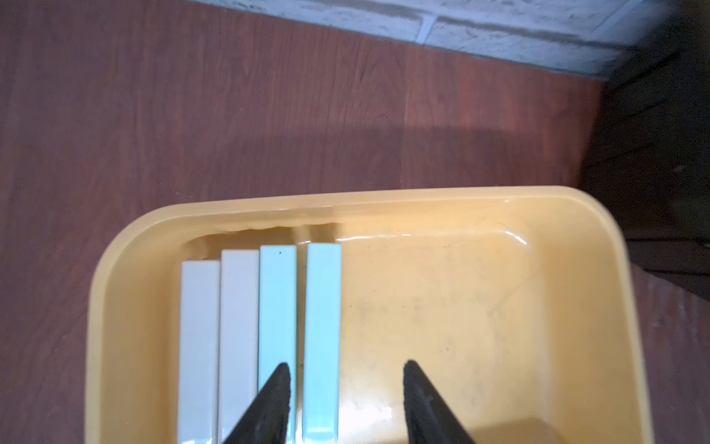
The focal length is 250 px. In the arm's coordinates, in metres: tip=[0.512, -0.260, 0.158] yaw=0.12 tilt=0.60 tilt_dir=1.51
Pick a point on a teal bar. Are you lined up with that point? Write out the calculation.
Teal bar: at (324, 273)
Spot straight below the gripper: (337, 312)
Offset right in the picture ≈ -0.010 m
Offset up in the picture ≈ 0.026 m
Picture right, in the arm's axes = (cos(yaw), sin(yaw)) = (cos(0.12), sin(0.12)) = (0.993, 0.120)
Picture up, in the arm's axes = (-sin(yaw), cos(yaw)) = (-0.120, 0.993)
Move = offset right * picture right + offset up * picture up = -0.010 * (0.993, 0.120) + 0.026 * (-0.120, 0.993) = (-0.013, 0.025) m
Goal = tip + move = (0.512, -0.260) + (-0.013, 0.025) = (0.499, -0.235) m
Distance to move = sqrt((-0.013)^2 + 0.025^2) = 0.028 m
Lined up (within 0.02 m)? 0.028 >= 0.02, so no
